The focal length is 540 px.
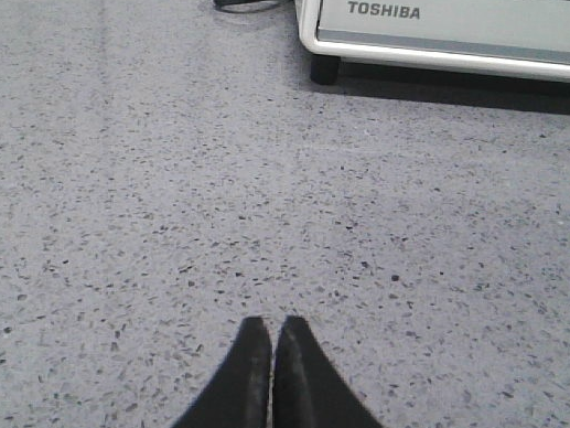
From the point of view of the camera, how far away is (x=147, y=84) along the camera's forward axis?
32.2cm

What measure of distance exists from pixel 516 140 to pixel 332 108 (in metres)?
0.099

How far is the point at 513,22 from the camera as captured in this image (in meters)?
0.297

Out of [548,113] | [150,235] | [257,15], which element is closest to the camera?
[150,235]

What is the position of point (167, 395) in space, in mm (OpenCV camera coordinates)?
(-33, 51, 155)

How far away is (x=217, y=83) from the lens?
13.02 inches

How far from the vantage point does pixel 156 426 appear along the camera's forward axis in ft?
0.483

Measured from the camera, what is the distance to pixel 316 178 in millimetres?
249

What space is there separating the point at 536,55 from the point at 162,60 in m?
0.227

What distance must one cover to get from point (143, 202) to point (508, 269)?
0.146 m

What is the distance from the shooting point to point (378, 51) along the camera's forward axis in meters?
0.307

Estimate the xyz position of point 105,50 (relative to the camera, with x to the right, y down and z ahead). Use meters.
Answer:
(-0.121, -0.110, 0.363)

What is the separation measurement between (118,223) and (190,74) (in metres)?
0.155

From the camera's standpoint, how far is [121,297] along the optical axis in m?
0.183

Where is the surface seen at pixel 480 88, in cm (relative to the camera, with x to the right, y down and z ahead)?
(12.1, -7.8, 34.0)

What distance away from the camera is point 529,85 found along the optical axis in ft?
1.134

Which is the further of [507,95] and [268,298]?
[507,95]

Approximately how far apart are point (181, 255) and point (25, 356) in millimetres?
61

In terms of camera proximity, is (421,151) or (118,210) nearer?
(118,210)

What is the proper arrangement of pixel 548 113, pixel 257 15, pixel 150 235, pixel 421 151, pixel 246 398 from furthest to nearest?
pixel 257 15 → pixel 548 113 → pixel 421 151 → pixel 150 235 → pixel 246 398

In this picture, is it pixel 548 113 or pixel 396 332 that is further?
pixel 548 113

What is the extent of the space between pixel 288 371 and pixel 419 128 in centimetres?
22.7

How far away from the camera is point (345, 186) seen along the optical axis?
0.244 metres
